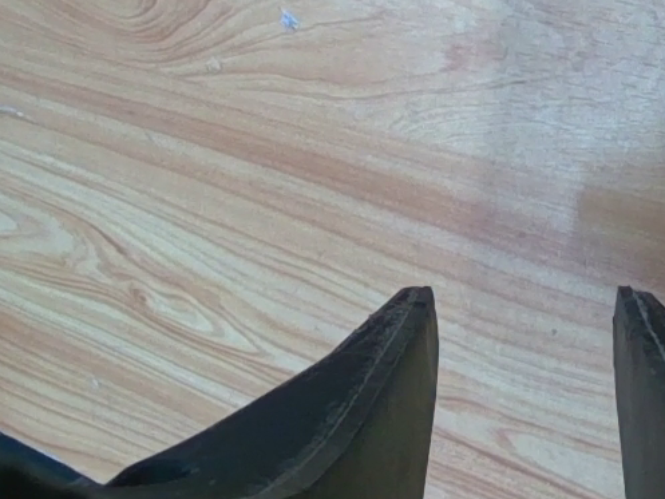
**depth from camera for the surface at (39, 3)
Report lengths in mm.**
252 mm

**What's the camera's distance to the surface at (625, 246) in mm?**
165 mm

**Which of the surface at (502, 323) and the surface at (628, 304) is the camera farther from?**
The surface at (502, 323)

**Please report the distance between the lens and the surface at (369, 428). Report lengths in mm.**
91 mm

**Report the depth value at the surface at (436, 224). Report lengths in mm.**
192 mm

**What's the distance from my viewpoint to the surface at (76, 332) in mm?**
288 mm

